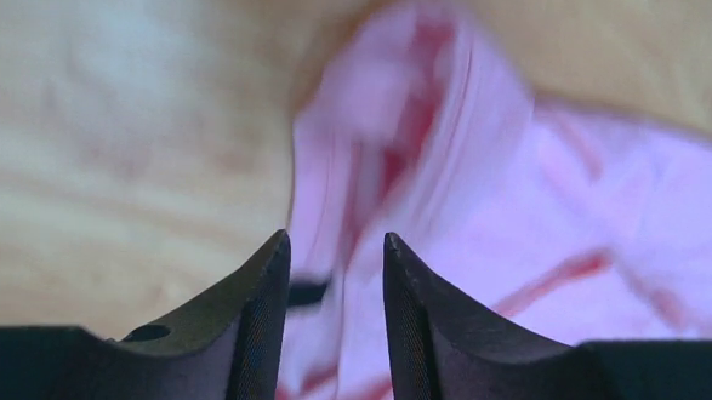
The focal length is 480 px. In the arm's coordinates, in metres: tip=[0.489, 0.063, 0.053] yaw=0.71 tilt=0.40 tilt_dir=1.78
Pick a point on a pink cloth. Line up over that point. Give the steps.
Pink cloth: at (571, 217)
Going straight down, the gripper lands at: (318, 187)
Offset right in the image: about 0.116 m
Offset up in the image: about -0.030 m
Image right, in the arm's axes = (cos(yaw), sin(yaw)) = (cos(0.71), sin(0.71)) = (0.758, 0.652)
Image up, in the arm's axes = (-sin(yaw), cos(yaw)) = (-0.652, 0.758)
Move = offset right * image right + offset up * image up = 0.116 * (0.758, 0.652) + (-0.030) * (-0.652, 0.758) = (0.107, 0.053) m
Target = tip + move = (0.489, 0.063) + (0.107, 0.053) = (0.596, 0.116) m
Length of the move = sqrt(0.107^2 + 0.053^2) = 0.119 m
Lined up already (within 0.02 m)? 0.119 >= 0.02, so no
